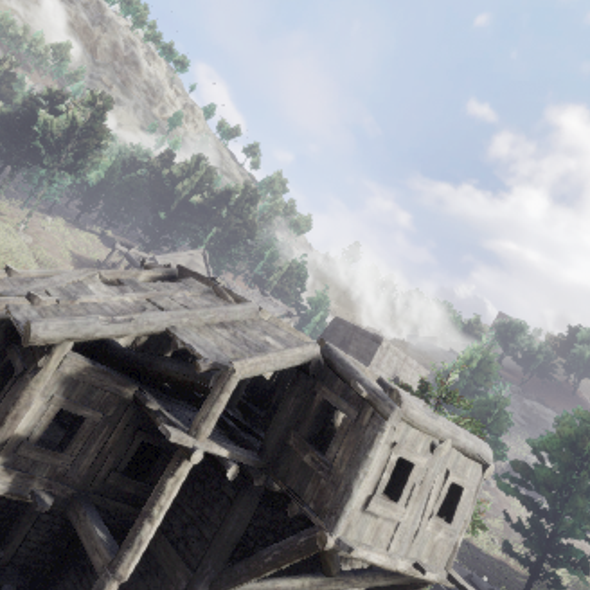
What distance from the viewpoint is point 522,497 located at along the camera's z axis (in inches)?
1214

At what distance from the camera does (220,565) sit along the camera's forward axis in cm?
1335

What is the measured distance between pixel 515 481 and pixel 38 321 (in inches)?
1022

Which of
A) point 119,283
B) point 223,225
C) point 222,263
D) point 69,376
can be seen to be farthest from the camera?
point 222,263

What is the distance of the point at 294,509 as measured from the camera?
41.8ft

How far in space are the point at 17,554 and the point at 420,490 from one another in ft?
34.4

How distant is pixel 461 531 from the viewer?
15.4 meters

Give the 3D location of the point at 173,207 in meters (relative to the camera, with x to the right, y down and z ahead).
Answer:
(-14.67, -10.56, 66.48)

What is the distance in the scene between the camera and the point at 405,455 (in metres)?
13.0

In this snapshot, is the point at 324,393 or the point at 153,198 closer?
the point at 324,393

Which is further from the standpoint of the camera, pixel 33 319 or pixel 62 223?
pixel 62 223

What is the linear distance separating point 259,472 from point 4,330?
686 centimetres

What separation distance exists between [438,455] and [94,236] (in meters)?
59.4

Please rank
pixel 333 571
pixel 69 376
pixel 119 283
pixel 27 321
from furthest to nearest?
1. pixel 119 283
2. pixel 333 571
3. pixel 69 376
4. pixel 27 321

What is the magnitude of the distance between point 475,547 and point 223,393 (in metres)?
31.9

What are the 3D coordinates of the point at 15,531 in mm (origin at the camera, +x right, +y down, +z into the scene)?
(-7388, 6065, 15393)

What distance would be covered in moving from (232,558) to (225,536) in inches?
25.2

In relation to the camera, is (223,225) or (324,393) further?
(223,225)

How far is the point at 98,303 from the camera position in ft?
47.8

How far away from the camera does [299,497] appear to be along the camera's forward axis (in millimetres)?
12969

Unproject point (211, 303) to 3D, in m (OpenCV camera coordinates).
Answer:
(-2.41, 0.14, 16.08)

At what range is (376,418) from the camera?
12.4 metres

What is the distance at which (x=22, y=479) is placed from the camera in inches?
496
